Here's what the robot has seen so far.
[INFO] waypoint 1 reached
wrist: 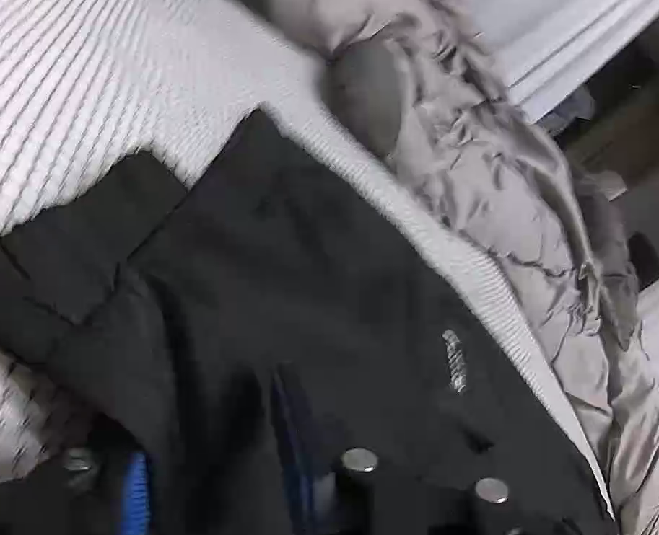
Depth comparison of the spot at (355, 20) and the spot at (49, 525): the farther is the spot at (355, 20).
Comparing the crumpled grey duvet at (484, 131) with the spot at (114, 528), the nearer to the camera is the spot at (114, 528).
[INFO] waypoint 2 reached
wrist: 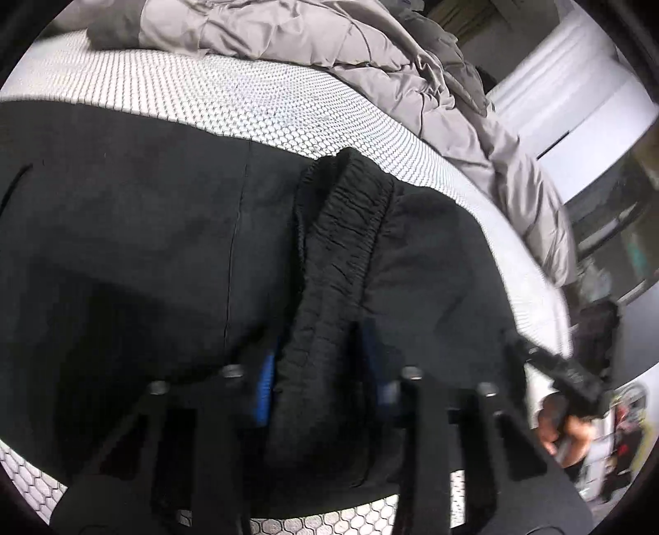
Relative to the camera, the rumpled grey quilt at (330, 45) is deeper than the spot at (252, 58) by 66 mm.
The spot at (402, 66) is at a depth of 489 mm.
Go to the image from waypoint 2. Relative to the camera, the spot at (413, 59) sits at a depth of 489 mm.
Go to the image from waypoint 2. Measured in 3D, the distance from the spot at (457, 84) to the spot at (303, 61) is 467 mm.
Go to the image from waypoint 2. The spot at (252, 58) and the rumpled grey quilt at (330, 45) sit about 190 mm from each other.
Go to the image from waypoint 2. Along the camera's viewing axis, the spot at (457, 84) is 518 mm out.
